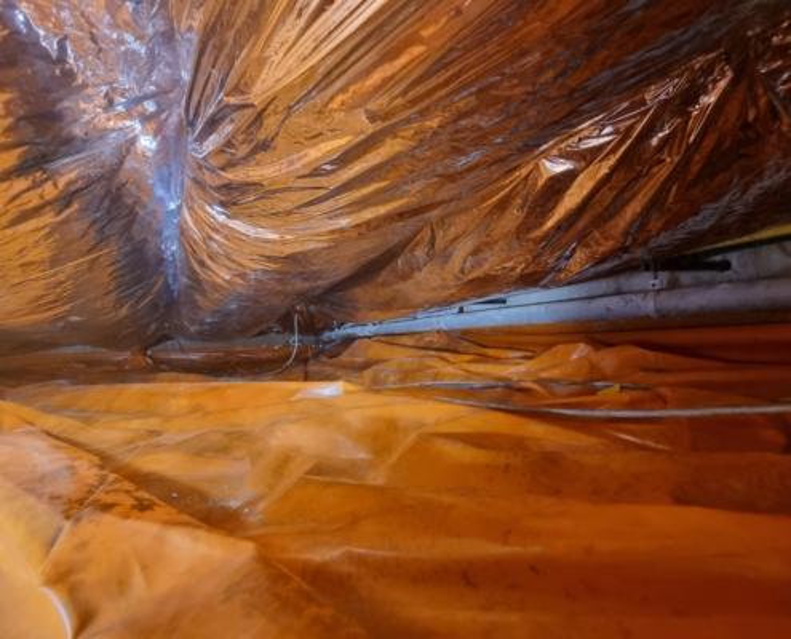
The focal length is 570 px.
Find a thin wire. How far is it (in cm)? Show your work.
Location: (293, 350)
Edge pixels: (278, 374), (298, 315)
Size in pixels = √((298 − 278)² + (374 − 315)²) = 62 px
True size ≈ 28.0 cm
Distance = focal length × true size / size in pixels = 570 × 28.0 / 62 = 257.4 cm
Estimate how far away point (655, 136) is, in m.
1.368
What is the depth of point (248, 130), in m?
1.237
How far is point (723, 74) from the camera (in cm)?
126.0
